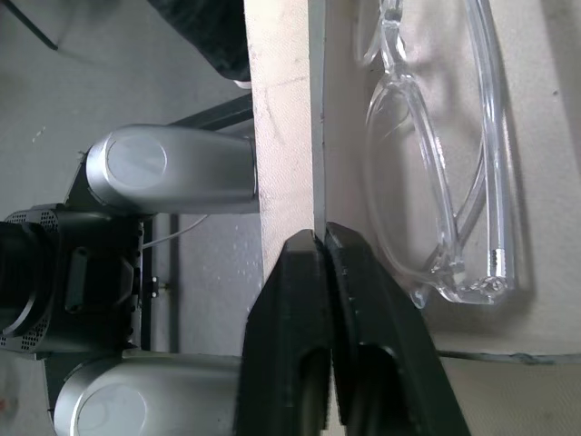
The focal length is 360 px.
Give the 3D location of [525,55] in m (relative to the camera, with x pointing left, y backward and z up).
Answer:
(-0.070, -0.103, 0.048)

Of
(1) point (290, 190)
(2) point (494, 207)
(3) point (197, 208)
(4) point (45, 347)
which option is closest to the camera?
(2) point (494, 207)

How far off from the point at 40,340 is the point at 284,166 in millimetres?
246

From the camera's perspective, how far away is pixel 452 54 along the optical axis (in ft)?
0.38

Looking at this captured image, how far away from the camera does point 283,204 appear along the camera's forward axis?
0.14m

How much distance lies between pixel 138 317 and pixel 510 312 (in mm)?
329

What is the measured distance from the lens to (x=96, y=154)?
31.9 centimetres

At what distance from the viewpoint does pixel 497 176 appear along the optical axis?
0.10 m

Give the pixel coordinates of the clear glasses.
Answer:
(437, 181)

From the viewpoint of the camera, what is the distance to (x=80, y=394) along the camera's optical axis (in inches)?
11.11

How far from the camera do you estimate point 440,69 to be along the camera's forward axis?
119mm

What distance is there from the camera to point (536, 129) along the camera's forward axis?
0.321ft

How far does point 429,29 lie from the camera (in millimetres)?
123

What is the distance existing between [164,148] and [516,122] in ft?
0.99

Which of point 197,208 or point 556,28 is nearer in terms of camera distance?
point 556,28

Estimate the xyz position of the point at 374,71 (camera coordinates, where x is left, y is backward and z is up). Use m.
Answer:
(-0.033, -0.132, 0.055)

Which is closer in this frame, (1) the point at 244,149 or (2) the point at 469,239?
(2) the point at 469,239

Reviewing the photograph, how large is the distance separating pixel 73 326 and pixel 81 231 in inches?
3.06
